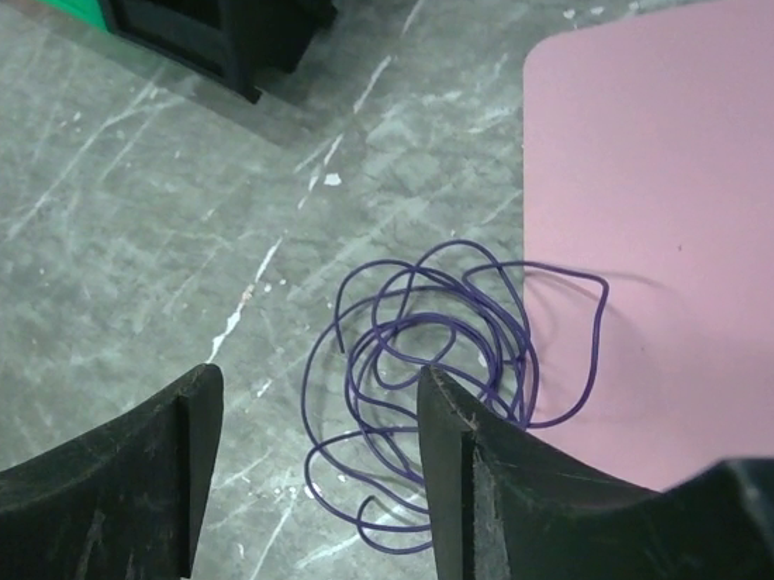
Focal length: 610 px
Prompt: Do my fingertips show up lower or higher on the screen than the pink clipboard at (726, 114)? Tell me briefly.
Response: The fingertips are lower in the photo.

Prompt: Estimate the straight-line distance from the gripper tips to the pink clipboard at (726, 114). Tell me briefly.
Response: The pink clipboard at (726, 114) sits 0.178 metres from the gripper's fingertips.

